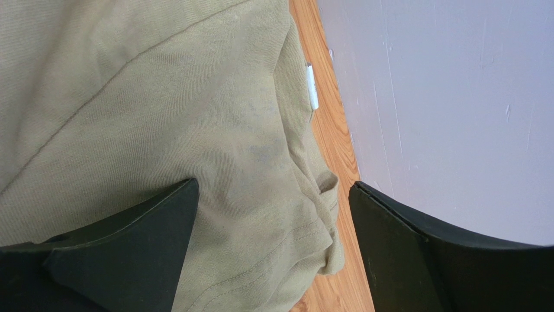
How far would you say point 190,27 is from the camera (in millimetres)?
136

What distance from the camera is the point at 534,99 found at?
7.09 inches

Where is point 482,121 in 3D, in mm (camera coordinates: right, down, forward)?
(157, -25, 207)

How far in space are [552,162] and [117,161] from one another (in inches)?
10.87

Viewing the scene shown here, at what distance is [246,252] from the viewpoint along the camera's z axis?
0.585ft

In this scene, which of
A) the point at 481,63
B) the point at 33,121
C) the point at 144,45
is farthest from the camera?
the point at 481,63

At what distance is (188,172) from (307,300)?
0.187 m

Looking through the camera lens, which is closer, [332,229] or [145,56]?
[145,56]

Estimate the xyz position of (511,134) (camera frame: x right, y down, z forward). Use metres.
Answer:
(0.173, -0.015, 0.200)

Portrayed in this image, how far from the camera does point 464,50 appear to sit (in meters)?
0.187

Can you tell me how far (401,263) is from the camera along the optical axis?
8.8 centimetres

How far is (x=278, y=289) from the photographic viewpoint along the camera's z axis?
206 mm

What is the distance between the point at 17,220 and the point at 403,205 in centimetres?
14.5

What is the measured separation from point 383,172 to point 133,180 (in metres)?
0.248

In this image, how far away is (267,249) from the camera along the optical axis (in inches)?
7.40

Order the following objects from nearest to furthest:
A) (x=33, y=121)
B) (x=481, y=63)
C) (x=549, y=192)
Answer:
1. (x=33, y=121)
2. (x=481, y=63)
3. (x=549, y=192)

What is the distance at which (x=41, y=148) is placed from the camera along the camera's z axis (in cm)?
10.6

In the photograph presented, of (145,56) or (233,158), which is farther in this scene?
(233,158)

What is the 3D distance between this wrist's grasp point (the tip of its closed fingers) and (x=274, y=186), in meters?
0.037

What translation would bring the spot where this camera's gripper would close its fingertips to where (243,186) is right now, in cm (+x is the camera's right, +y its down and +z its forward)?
(-1.8, 0.2, 1.9)

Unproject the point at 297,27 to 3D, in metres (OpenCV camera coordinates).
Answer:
(0.018, -0.096, 0.211)

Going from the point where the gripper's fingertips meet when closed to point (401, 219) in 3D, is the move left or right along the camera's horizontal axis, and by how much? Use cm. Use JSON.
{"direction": "right", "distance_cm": 4.3}

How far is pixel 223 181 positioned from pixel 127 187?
1.97 inches

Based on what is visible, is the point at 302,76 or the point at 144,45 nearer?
the point at 144,45

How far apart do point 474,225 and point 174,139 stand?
0.286 metres

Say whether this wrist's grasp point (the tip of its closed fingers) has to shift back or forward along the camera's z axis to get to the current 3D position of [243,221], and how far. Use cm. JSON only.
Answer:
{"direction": "forward", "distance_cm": 2.5}

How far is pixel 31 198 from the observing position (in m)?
0.104
